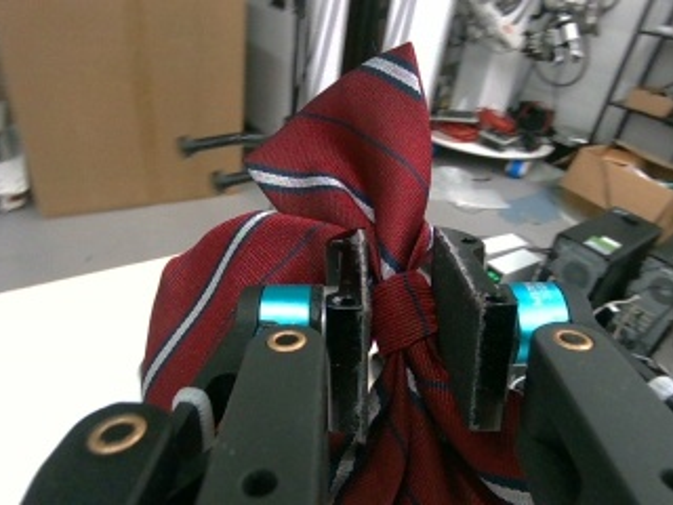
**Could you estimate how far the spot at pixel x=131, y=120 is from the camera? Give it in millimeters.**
It's 1564 millimeters away.

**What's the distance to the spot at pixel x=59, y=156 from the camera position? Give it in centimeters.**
The spot at pixel x=59, y=156 sits about 152.7 centimeters away.

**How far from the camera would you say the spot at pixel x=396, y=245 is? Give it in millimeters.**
Depth: 104 millimeters.

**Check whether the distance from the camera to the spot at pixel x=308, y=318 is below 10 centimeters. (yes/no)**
Yes.

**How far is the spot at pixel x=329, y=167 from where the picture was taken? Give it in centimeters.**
Its depth is about 10.1 centimeters.

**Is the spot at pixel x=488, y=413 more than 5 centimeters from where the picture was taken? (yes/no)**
Yes.

